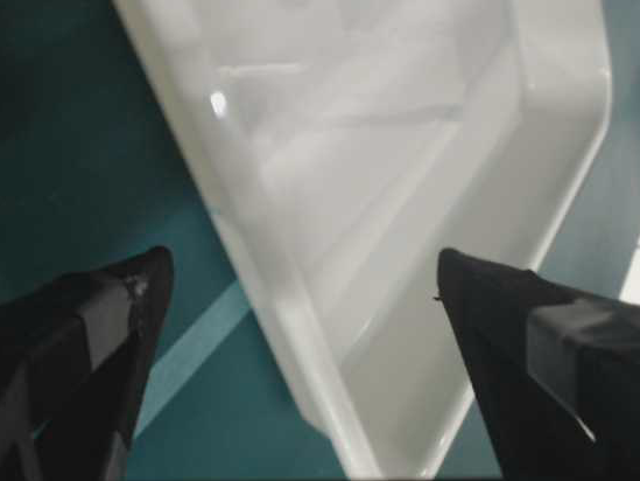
<question>Say the depth of the surface at (11,30). Use a full sentence.</question>
<answer>In this image, the depth of the surface at (11,30) is roughly 15.7 cm.</answer>
<question>Of the surface at (142,146) and the surface at (315,60), which lies nearer to the camera? Use a full sentence.</question>
<answer>In this photo, of the surface at (142,146) and the surface at (315,60), the one closer to the camera is the surface at (142,146).</answer>
<question>Tell me: the surface at (617,229) or the surface at (338,160), which is nearer the camera? Use a full sentence.</question>
<answer>Of the surface at (617,229) and the surface at (338,160), the one in front from the camera's view is the surface at (338,160).</answer>
<question>What's the distance to the surface at (333,410) from the camera position? Use a full sentence.</question>
<answer>Looking through the camera, the surface at (333,410) is about 19.3 cm away.</answer>
<question>what is distance between the surface at (142,146) and the surface at (617,229)
Use a full sentence.</question>
<answer>Measured point to point, the surface at (142,146) and the surface at (617,229) are 46.0 cm apart.</answer>
<question>How far off is the surface at (37,271) from whoever took this picture? Use a full sentence.</question>
<answer>The estimated depth of the surface at (37,271) from the camera is 16.7 cm.</answer>
